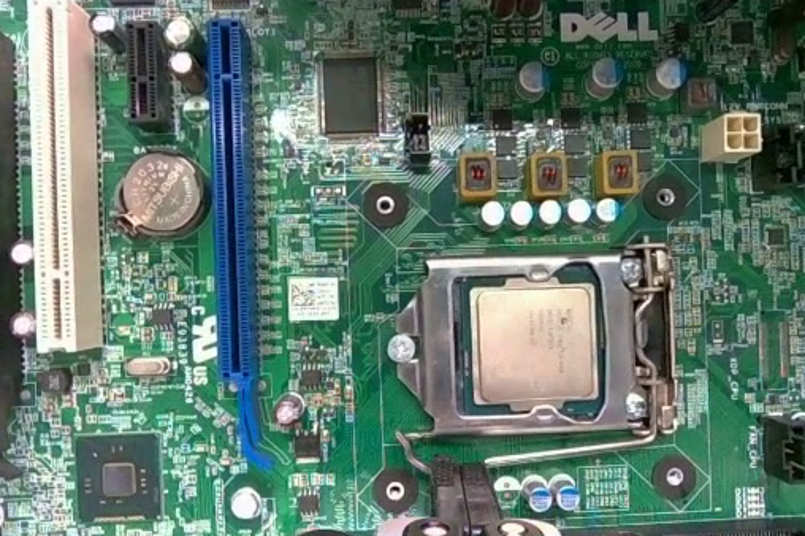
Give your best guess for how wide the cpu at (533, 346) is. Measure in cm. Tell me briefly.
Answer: 3.2cm, roughly.
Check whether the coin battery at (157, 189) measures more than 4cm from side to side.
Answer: nope
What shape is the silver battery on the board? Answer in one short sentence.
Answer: The battery is round and flat, like a disc.
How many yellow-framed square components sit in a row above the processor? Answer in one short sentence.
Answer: There are three yellow-framed square components.
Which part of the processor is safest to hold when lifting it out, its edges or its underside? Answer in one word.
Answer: Edges
